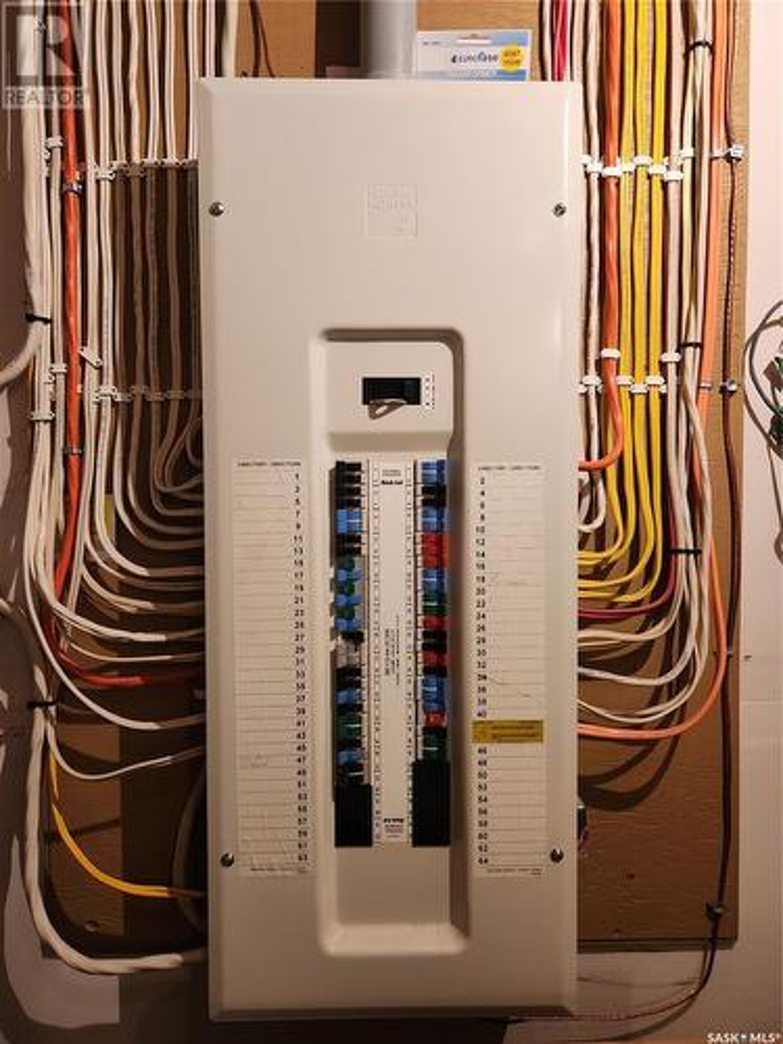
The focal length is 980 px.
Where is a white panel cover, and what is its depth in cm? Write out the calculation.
Position in the image: (502, 412)
Opposite edges: (389, 86), (389, 1007)
Apparent size = 1007 - 86 = 921 px
Actual size ≈ 94.8 cm
Distance from the camera = focal length * actual size / apparent size = 980 * 94.8 / 921 = 100.9 cm
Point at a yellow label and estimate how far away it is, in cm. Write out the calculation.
Position in the image: (508, 731)
Opposite edges: (475, 731), (541, 731)
Apparent size = 541 - 475 = 66 px
Actual size ≈ 6.9 cm
Distance from the camera = focal length * actual size / apparent size = 980 * 6.9 / 66 = 102.5 cm
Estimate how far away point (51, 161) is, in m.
1.138
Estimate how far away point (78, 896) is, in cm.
115.3
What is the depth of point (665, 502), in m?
1.159
